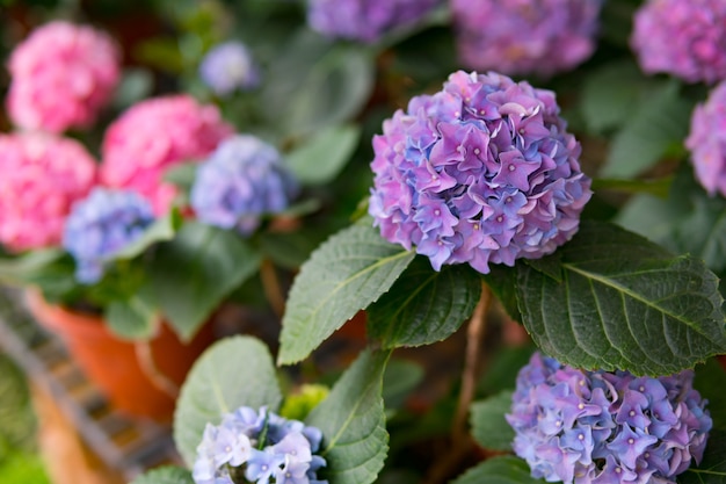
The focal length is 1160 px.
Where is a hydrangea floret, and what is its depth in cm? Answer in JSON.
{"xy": [478, 173], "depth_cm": 77.2}
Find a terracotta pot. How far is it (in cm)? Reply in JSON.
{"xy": [123, 358], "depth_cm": 122.0}
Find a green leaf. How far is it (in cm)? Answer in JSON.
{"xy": [338, 287], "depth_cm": 81.5}
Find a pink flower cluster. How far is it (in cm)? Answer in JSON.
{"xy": [159, 144], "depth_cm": 120.7}
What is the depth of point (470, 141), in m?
0.768
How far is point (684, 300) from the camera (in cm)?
78.1
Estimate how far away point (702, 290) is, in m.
0.780
